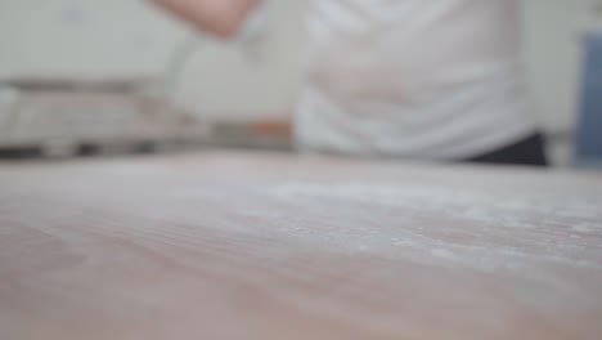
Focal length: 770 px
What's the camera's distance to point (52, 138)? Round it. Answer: roughly 124 centimetres
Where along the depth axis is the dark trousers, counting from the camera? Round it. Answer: roughly 124 centimetres
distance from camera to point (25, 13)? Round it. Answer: roughly 152 centimetres
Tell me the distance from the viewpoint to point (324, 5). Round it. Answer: roughly 140 centimetres
